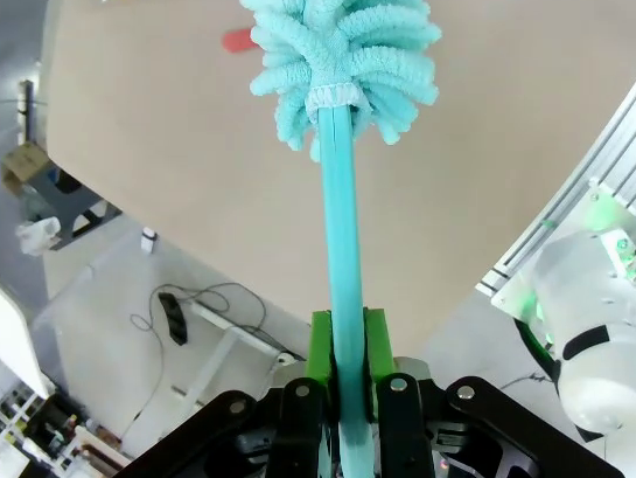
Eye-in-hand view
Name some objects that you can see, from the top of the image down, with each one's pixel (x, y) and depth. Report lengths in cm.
1. cardboard box: [27, 160]; 178.5 cm
2. white plastic bag: [35, 239]; 137.9 cm

